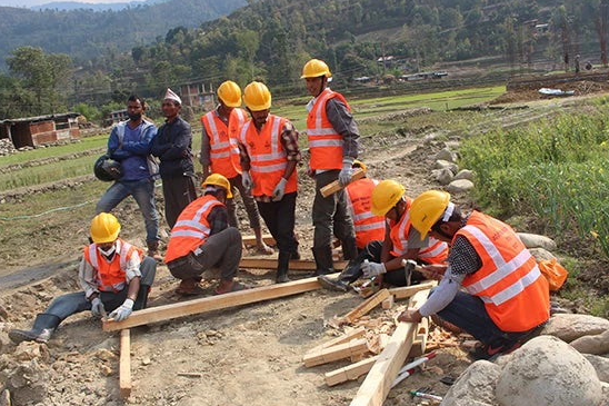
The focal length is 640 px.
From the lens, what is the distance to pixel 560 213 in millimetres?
6163

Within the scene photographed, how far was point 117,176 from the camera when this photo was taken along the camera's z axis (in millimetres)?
7286

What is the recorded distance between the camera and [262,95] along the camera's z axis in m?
6.20

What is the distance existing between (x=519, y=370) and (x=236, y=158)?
15.8 ft

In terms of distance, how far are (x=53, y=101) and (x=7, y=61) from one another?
267 inches

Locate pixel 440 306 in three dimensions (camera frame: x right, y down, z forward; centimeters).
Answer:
(86, 65, 398)

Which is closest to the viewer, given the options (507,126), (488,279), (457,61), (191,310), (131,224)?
(488,279)

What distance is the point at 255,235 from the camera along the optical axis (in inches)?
299

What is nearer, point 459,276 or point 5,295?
point 459,276

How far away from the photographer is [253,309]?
579 centimetres

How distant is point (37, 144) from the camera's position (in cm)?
3431

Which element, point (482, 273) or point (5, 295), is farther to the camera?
point (5, 295)

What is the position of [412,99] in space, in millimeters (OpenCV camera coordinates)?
(5914, -5638, 34604)

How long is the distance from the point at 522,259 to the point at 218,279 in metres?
3.49

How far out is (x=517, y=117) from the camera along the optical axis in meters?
15.8

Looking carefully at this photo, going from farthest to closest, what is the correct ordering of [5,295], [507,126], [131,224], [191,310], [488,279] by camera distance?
1. [507,126]
2. [131,224]
3. [5,295]
4. [191,310]
5. [488,279]

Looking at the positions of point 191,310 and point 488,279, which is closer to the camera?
point 488,279

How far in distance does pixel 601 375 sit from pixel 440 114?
19401 millimetres

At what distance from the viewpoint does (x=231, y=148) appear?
7200mm

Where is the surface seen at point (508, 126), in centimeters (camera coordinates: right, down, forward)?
(451, -169, 1396)

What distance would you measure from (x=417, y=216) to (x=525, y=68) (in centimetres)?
5135

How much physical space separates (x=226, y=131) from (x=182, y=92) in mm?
60850

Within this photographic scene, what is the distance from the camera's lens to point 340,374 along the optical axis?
419cm
